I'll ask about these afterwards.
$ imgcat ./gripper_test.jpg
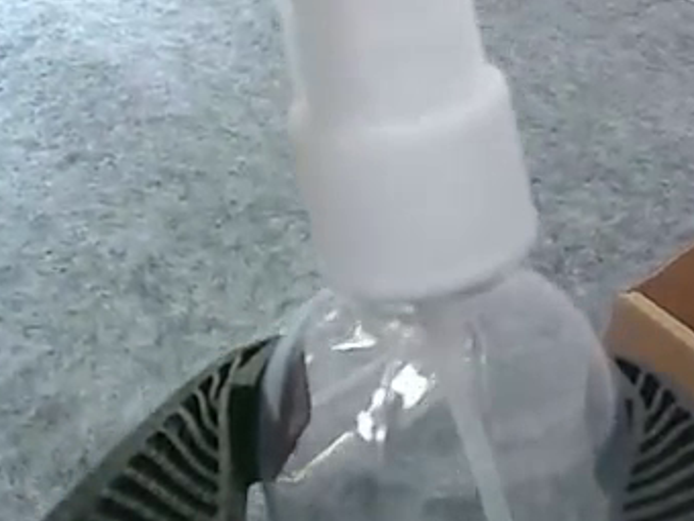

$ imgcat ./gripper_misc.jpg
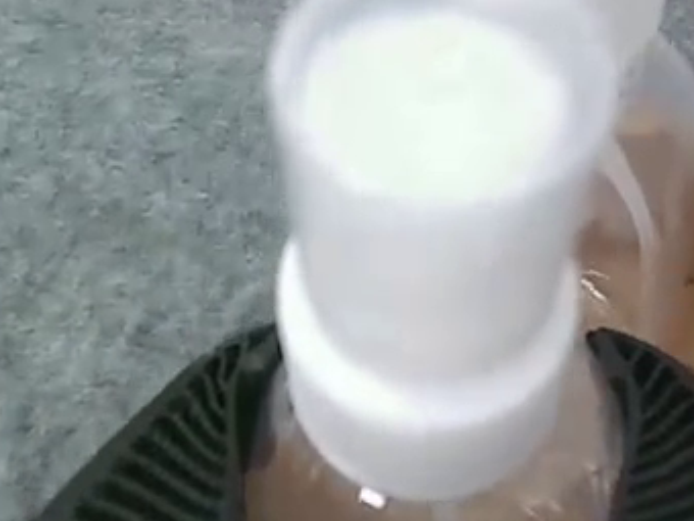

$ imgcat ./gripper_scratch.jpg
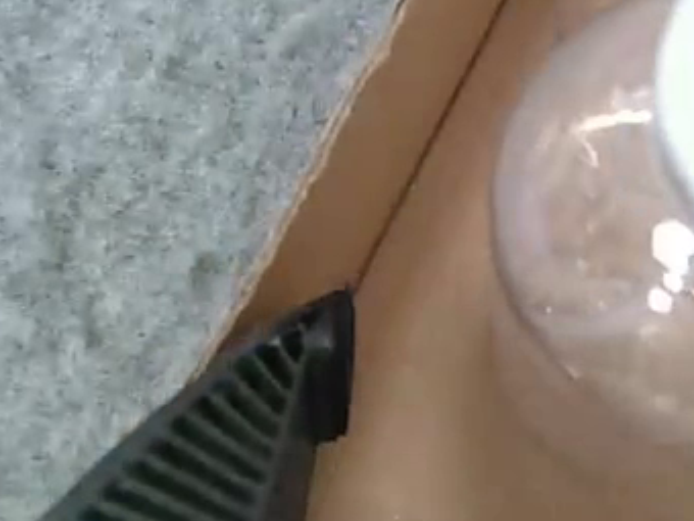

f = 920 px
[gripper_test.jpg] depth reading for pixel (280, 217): 13.3 in
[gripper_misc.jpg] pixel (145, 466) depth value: 4.0 in
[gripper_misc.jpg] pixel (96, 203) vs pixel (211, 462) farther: Pixel (96, 203)
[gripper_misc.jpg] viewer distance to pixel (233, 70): 9.7 in
